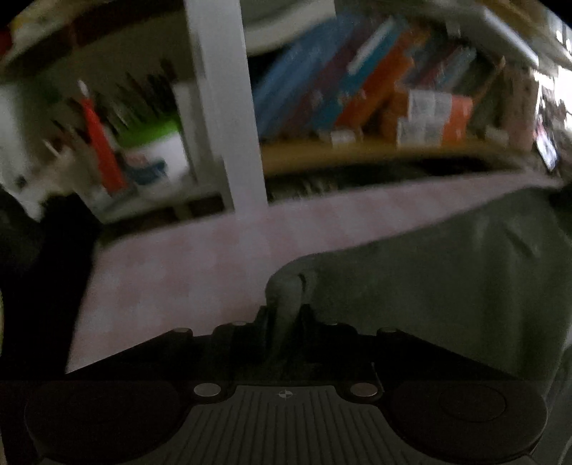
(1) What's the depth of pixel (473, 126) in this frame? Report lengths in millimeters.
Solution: 373 millimeters
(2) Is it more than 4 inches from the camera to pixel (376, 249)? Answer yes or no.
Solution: yes
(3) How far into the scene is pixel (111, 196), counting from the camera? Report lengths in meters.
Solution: 0.334 meters
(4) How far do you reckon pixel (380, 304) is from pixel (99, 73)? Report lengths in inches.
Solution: 23.8 inches
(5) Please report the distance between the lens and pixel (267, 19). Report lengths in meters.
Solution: 0.204 meters
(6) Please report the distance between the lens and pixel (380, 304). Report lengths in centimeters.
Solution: 17.8 centimeters
